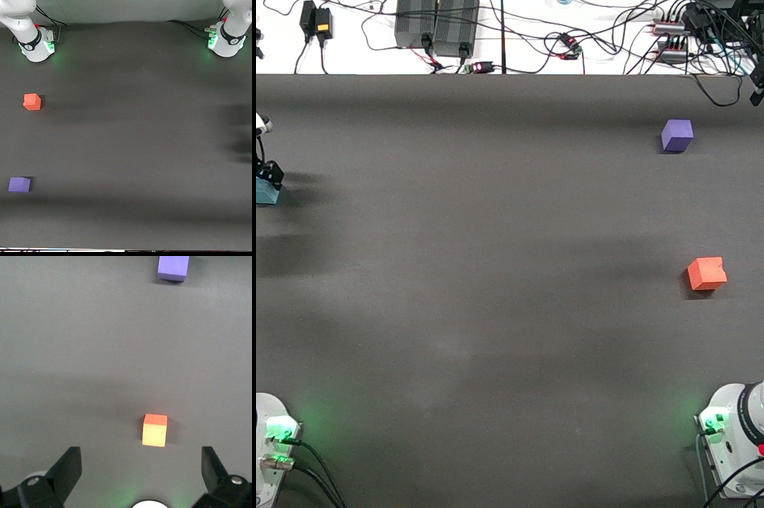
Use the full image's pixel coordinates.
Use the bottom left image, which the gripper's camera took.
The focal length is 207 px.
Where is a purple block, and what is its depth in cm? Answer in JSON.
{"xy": [174, 265], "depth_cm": 43.1}
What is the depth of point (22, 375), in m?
0.585
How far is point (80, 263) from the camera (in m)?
0.499
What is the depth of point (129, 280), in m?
0.499
